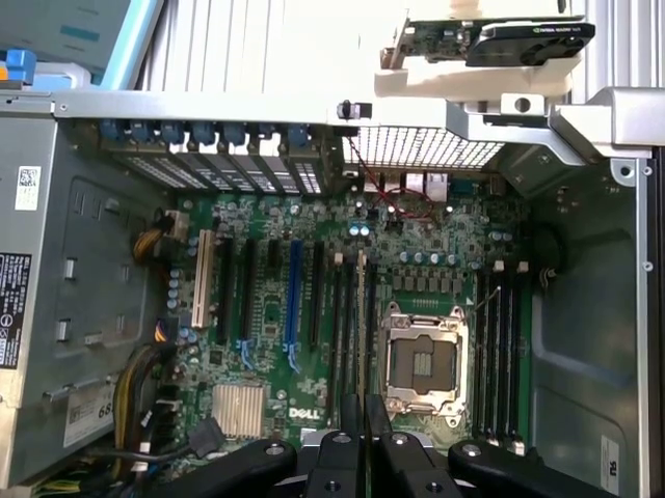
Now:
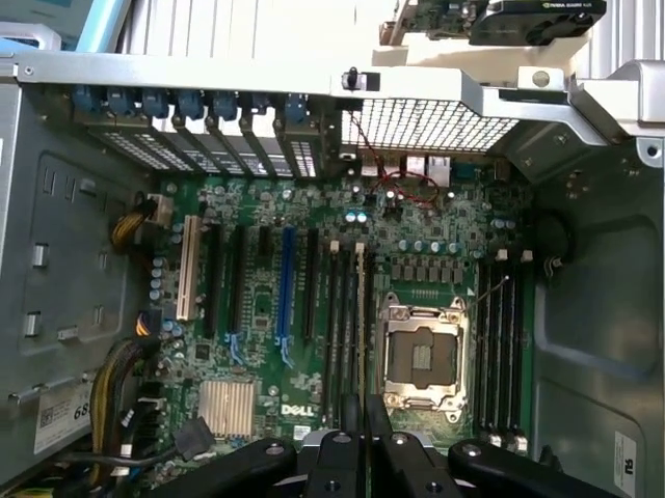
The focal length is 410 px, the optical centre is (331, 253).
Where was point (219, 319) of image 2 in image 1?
[231, 326]
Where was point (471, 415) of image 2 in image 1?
[470, 420]
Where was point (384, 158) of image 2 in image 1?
[386, 175]
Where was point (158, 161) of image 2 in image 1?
[175, 180]
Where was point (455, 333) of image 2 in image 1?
[454, 341]
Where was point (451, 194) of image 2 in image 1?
[449, 208]
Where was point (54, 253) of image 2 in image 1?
[82, 266]
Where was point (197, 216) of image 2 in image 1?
[211, 230]
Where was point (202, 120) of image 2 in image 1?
[214, 146]
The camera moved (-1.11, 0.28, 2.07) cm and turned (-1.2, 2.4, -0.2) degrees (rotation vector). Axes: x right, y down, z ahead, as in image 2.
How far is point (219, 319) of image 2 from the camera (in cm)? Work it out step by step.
Same point in image 1: (231, 326)
Lens distortion: small
Without the rotation = (231, 326) rotated by (1.2, -2.4, 0.2) degrees = (213, 318)
Shift in x = 213 - 219 = -6 px, too small to triangulate
Depth by eye ≈ 34.4 cm
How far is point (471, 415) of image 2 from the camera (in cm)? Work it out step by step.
Same point in image 1: (470, 420)
Lens distortion: small
Without the rotation = (470, 420) rotated by (1.2, -2.4, 0.2) degrees = (450, 408)
Shift in x = 450 - 471 = -21 px
Pixels from centre = 450 - 331 = 119 px
Depth = (focal length × move right - pixels from centre × move ahead) / shift = (410 × (-1.11) - 119 × 2.07) / (-21) = (-455.1 - 246.33) / (-21) = -701.43 / (-21) = 33.4 cm
